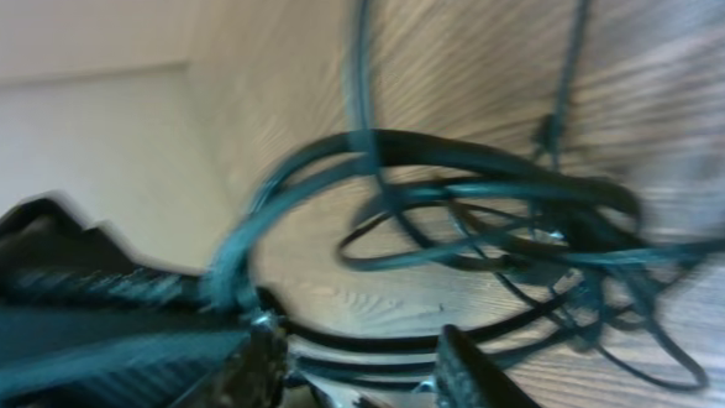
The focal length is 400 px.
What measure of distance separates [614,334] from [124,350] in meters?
0.278

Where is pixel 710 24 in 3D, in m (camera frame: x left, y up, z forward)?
(-0.152, 0.078, 0.171)

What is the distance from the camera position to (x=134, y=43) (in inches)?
31.44

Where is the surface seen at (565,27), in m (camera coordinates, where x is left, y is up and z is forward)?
(-0.114, 0.099, 0.221)

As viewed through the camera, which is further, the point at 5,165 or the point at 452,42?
the point at 5,165

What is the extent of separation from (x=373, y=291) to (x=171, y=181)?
676 millimetres

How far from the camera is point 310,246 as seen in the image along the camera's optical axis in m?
0.656

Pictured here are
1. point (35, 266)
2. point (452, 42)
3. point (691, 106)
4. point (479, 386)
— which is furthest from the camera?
point (452, 42)

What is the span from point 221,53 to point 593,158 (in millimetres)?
671

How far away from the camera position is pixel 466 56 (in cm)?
28.2

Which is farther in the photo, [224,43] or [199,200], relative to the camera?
[199,200]

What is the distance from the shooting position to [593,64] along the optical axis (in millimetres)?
215

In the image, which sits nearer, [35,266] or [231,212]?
[35,266]

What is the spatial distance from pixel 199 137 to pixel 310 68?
2.111 ft

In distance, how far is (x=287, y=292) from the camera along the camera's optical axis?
85.5 cm

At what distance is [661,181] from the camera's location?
0.206 m

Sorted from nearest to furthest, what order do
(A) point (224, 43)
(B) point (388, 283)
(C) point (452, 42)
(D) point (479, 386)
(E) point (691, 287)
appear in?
(D) point (479, 386), (E) point (691, 287), (C) point (452, 42), (B) point (388, 283), (A) point (224, 43)

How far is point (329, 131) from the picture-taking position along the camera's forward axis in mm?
482

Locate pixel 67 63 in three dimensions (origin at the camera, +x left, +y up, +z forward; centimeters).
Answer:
(59.0, 28.1, 79.5)

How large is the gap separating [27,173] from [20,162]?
0.084 ft

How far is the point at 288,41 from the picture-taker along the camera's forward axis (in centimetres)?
49.7

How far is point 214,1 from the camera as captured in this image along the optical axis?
673mm

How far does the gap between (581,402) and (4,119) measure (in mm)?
1075
